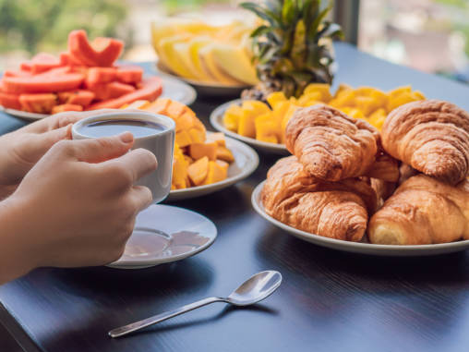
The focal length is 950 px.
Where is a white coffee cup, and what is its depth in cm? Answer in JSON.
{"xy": [146, 142], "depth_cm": 74.1}
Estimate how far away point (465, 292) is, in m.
0.742
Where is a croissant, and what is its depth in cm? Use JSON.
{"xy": [318, 201], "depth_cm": 79.2}
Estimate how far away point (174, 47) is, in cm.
131.6
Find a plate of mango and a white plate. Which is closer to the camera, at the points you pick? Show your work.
Plate of mango: at (282, 109), depth ~ 101.3 cm
White plate: at (167, 92), depth ~ 122.0 cm
Depths: 101.3 < 122.0
Answer: plate of mango
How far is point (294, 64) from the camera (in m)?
1.166
